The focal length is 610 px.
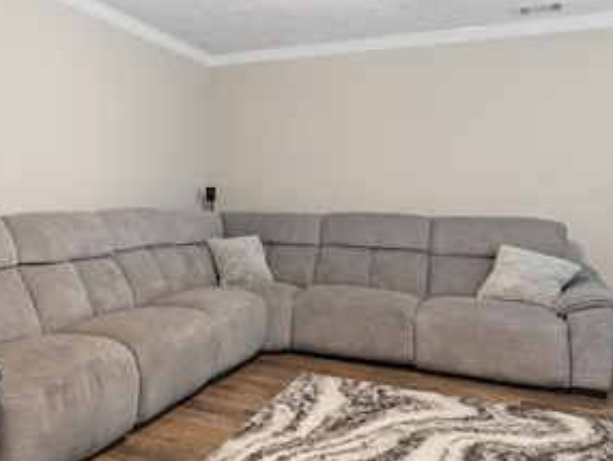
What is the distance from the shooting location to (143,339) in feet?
9.44

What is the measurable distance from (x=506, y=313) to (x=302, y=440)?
179 cm

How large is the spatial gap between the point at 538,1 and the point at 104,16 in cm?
301

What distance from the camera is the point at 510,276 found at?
14.6ft

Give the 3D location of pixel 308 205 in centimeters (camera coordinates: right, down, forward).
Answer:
(-2, -24, 563)

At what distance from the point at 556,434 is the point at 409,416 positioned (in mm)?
654

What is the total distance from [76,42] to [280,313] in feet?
7.89

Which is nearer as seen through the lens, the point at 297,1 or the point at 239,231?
the point at 297,1

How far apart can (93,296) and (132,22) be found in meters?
2.31

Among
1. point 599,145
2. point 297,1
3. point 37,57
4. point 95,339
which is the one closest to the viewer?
point 95,339

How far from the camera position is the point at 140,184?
4.78m

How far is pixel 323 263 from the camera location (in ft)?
16.5

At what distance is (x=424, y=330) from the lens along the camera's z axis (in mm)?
4223

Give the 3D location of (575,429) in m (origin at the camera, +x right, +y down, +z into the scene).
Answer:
(1.25, 0.95, 3.40)

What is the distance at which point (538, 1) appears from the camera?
441 centimetres

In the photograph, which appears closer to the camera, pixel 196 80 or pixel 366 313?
pixel 366 313

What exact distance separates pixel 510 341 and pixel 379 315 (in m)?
0.77

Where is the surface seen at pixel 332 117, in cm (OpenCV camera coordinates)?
(19, -101, 548)

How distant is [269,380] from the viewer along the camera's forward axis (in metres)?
3.86

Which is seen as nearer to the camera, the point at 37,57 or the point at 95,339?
the point at 95,339

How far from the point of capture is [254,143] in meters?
5.73

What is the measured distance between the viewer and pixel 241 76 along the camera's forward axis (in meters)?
5.71

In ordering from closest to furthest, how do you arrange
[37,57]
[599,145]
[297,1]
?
1. [37,57]
2. [297,1]
3. [599,145]
